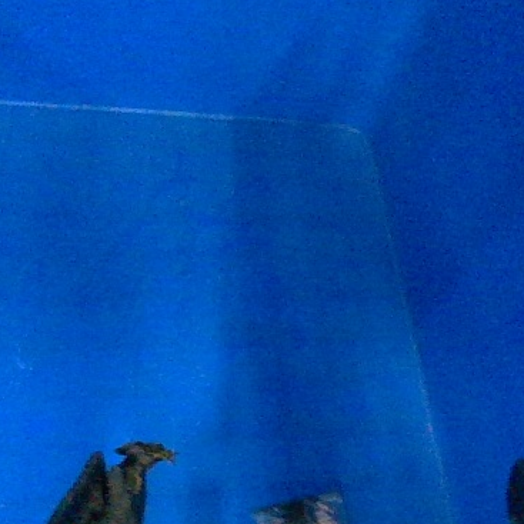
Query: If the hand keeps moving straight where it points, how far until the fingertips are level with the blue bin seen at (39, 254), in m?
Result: 0.185 meters
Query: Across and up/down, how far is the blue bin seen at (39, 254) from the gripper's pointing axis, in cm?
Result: 12.6 centimeters to the left and 3.0 centimeters down
